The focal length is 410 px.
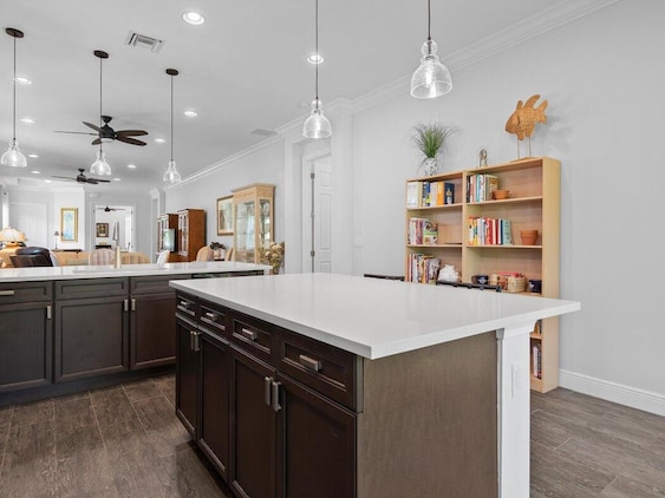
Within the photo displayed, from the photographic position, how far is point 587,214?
9.89ft

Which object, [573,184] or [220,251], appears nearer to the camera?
[573,184]

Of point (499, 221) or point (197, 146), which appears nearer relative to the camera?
point (499, 221)

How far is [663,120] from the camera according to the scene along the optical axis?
2.67m

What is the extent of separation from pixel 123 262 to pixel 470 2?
170 inches

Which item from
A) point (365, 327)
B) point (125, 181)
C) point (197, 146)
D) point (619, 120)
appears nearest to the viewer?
point (365, 327)

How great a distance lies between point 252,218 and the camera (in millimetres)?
7021

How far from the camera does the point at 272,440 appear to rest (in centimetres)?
137

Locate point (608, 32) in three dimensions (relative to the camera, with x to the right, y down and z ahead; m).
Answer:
(1.94, -1.52, 2.92)

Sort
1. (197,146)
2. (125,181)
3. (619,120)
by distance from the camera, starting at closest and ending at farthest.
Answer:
(619,120), (197,146), (125,181)

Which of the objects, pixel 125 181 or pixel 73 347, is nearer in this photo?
pixel 73 347

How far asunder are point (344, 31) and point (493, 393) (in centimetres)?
309

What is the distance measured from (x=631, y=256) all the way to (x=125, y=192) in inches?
518

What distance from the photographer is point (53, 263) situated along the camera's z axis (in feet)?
19.7

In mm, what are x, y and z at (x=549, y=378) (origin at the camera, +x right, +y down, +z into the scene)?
(1623, 968, 3096)

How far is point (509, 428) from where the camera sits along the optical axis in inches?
57.8

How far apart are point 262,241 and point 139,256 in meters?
2.26

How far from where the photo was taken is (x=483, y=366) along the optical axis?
1377 mm

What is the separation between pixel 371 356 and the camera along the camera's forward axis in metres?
0.94

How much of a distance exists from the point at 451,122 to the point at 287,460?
353 cm

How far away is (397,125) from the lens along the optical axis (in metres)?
4.53

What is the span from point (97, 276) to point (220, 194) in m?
6.03

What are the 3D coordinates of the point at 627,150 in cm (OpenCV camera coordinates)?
(200, -67, 282)
